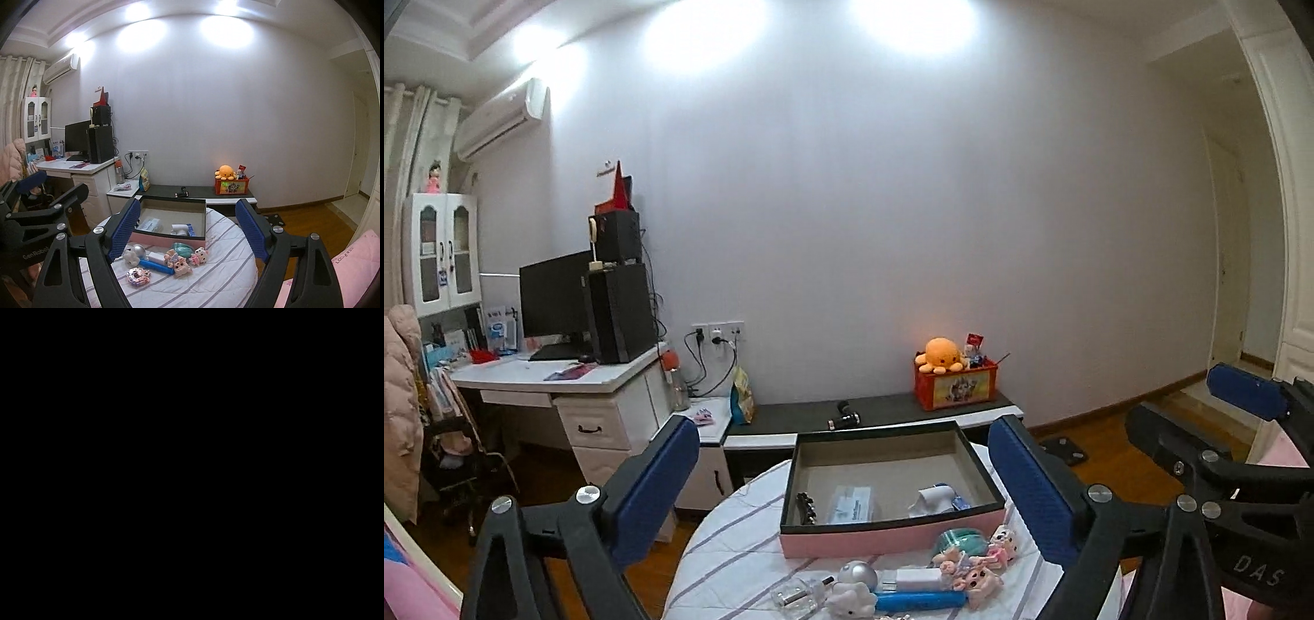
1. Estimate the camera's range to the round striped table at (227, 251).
0.37 metres
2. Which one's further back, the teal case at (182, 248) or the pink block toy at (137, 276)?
the teal case
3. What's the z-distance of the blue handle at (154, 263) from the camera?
0.32 metres
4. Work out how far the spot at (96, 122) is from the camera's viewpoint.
1.23 metres
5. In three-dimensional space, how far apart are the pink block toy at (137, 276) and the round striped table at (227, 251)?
0.27 metres
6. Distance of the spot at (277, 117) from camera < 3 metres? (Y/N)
Y
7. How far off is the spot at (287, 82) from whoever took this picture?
1.26 metres
